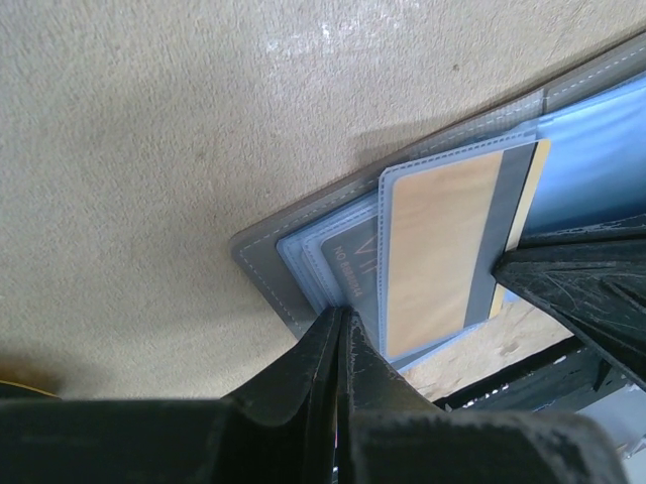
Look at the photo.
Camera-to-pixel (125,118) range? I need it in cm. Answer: 9.5 cm.
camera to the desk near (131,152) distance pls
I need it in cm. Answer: 10.0 cm.
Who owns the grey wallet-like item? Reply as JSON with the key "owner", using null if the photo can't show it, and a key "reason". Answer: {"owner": null, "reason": "The photo does not show who owns the item."}
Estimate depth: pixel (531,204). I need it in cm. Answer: 14.4 cm.
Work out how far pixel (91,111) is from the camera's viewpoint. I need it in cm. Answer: 9.2 cm.
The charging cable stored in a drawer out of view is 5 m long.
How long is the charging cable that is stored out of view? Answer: The charging cable is 5 m long.
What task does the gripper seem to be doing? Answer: It seems to be handling a grey wallet or card holder, perhaps moving a card in or out of it.
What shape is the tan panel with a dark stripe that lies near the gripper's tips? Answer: Roughly rectangular
